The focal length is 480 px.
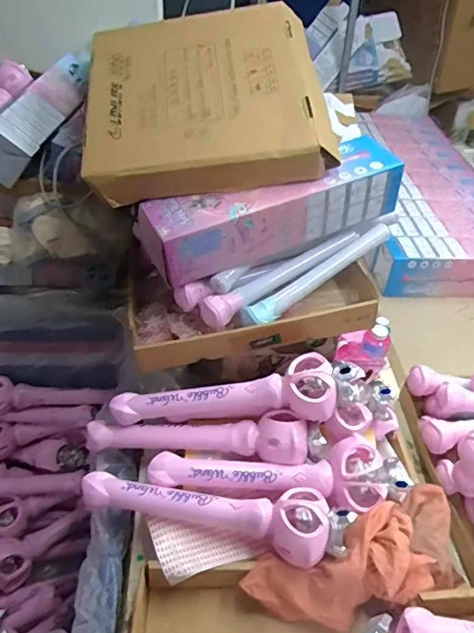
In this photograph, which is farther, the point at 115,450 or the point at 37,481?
the point at 37,481

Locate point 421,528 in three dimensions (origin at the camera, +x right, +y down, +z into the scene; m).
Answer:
(0.252, 0.289, 0.654)

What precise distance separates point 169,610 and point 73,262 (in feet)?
2.33

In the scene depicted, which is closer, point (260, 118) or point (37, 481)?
point (260, 118)

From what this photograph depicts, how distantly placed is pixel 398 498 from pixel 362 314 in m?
0.27

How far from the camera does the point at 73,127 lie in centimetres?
97.8

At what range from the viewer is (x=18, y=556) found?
90.7 centimetres

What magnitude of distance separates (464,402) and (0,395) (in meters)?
0.88

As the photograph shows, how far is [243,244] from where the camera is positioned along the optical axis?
746 millimetres

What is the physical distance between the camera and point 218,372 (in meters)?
0.88

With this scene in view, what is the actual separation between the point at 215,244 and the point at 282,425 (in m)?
0.28

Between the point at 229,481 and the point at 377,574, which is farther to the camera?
the point at 229,481

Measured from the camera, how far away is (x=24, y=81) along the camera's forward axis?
103.9 cm

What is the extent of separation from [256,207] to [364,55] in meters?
1.43

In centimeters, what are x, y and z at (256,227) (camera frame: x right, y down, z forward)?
(2.9, -13.4, 72.8)

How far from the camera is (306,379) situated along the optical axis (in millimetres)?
701

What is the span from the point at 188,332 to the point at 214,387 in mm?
96

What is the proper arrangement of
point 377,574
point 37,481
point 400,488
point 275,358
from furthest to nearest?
1. point 37,481
2. point 275,358
3. point 400,488
4. point 377,574

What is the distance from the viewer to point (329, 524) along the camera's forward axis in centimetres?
61.8

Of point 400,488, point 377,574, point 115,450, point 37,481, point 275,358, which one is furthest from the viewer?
point 37,481

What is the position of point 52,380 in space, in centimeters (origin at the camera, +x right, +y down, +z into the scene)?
(-40.2, 14.0, 105.8)

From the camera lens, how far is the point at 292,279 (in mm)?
820

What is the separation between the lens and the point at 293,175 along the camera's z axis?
748 mm
